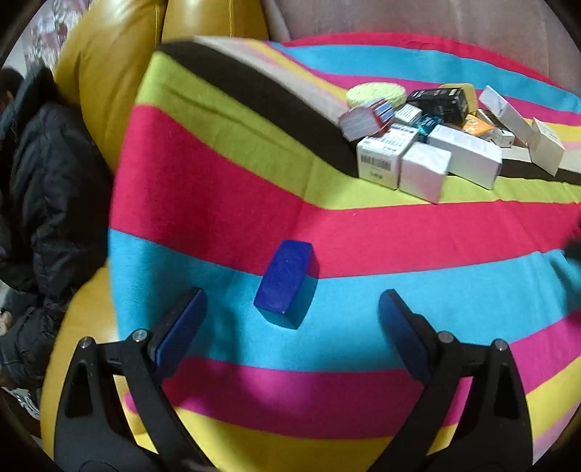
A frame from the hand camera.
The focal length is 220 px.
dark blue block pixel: (285,281)
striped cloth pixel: (218,203)
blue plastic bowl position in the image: not in the image
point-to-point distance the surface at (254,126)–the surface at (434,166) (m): 0.141
